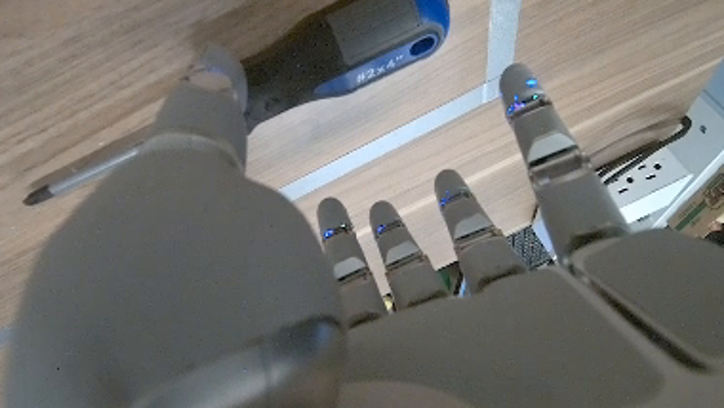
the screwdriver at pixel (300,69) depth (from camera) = 18.0 centimetres
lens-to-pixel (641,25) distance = 29.1 centimetres
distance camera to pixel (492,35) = 24.3 centimetres
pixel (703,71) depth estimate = 38.1 centimetres
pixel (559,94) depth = 31.8 centimetres
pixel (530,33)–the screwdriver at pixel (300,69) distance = 15.3 centimetres
